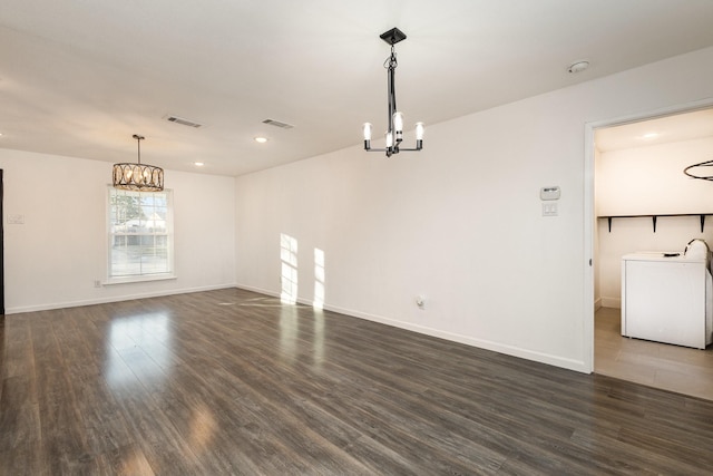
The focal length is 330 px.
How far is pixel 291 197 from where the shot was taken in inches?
243

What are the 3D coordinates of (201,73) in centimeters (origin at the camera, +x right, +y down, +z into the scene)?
(-130, -138, 274)

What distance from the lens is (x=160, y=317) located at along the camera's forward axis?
16.4 feet

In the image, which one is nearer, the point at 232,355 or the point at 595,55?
the point at 595,55

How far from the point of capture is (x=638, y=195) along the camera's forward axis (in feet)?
16.2

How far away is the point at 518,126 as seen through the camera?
131 inches

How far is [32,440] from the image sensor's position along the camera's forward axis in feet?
6.61

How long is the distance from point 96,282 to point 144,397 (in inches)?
182

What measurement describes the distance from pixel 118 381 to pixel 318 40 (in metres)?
3.20

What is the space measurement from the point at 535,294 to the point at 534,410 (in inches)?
48.5

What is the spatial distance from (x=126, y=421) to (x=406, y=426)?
6.17 ft

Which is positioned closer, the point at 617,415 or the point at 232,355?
the point at 617,415

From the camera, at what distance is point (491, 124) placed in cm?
352

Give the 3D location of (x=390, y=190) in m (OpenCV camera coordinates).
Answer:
(0.47, -0.66, 4.49)

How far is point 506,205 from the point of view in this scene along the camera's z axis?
3.41 m

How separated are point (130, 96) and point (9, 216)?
158 inches

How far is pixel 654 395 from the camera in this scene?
2.53 m

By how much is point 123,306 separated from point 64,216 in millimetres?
1812

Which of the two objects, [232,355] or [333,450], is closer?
[333,450]

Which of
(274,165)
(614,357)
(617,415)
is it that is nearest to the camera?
(617,415)

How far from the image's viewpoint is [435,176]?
399cm

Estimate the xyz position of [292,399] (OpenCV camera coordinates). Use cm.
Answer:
(-49, 124, 251)

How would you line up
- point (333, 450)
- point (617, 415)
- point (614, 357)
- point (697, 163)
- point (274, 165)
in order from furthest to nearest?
point (274, 165) > point (697, 163) > point (614, 357) > point (617, 415) > point (333, 450)
